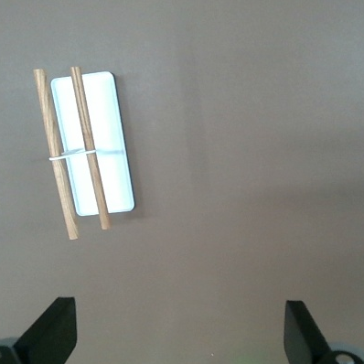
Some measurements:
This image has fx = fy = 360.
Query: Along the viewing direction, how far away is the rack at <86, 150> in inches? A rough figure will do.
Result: 21
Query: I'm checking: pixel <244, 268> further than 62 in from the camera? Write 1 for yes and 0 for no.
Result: 0
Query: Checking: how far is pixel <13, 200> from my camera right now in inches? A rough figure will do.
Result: 26
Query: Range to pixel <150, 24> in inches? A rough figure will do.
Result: 23
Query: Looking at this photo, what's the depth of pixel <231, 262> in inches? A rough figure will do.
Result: 26
